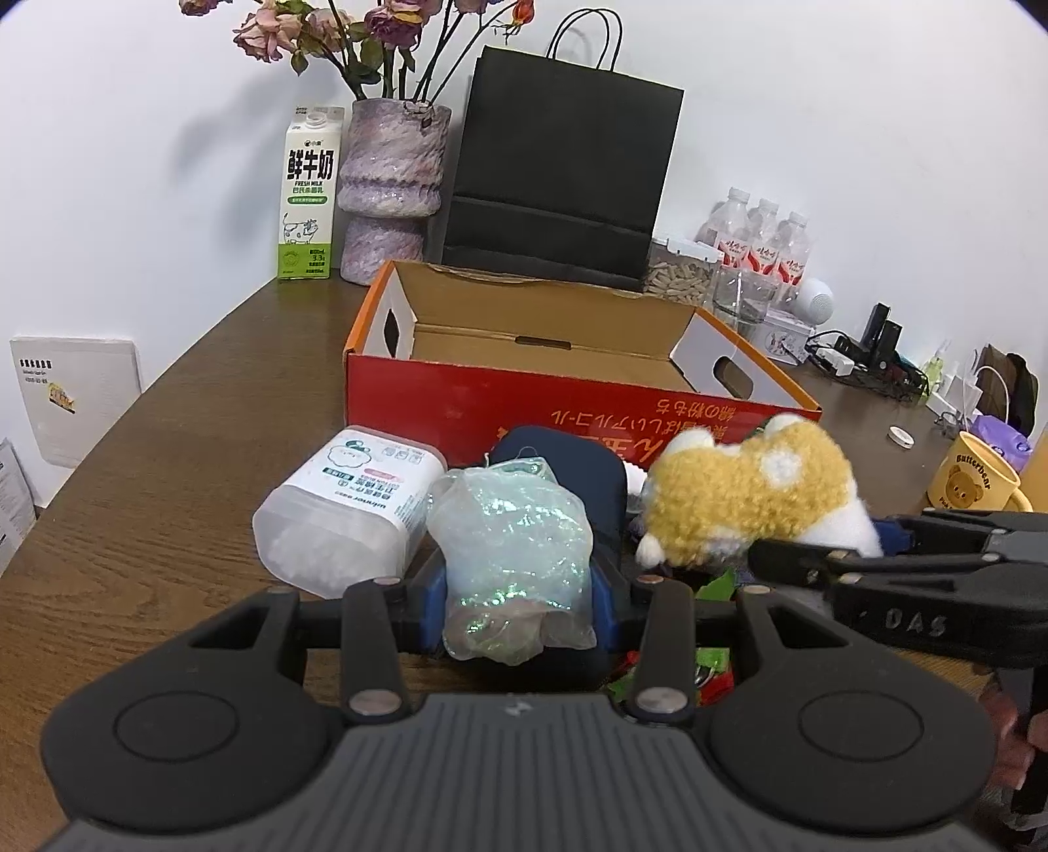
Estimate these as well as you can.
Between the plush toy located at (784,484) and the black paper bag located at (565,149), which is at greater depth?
Farther: the black paper bag
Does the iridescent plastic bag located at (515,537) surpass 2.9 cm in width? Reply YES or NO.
YES
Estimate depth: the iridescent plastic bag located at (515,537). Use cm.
Close to 13.0 cm.
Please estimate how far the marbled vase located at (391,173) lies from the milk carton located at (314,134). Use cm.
I'd say 12.4 cm.
